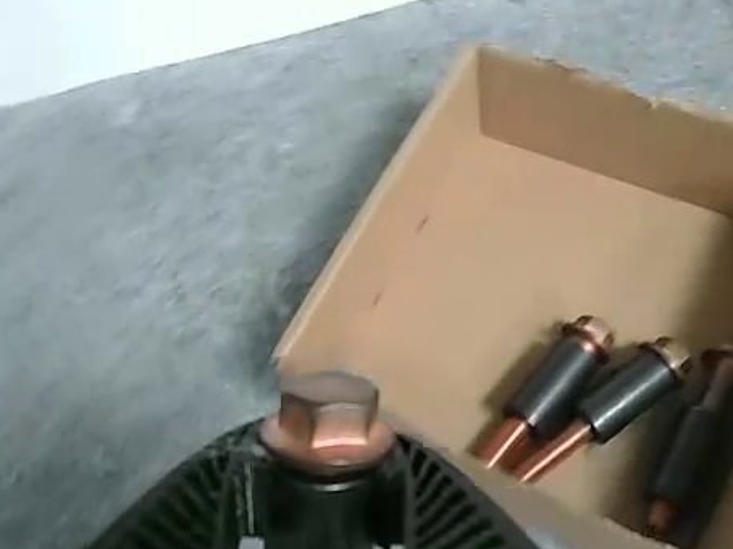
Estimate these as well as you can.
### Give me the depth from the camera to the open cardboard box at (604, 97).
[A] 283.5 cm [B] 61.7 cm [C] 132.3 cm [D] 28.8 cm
[D] 28.8 cm

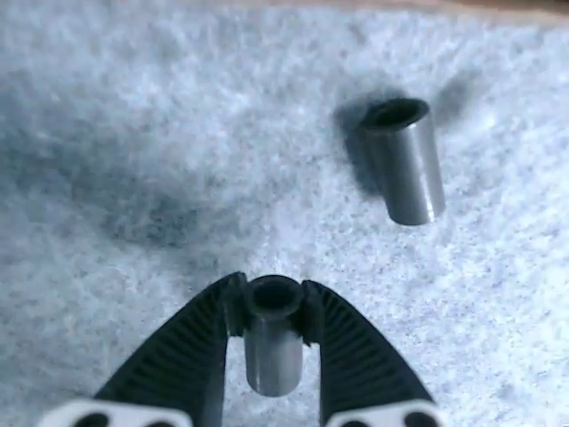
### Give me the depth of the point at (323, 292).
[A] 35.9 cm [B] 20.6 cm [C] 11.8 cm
[C] 11.8 cm

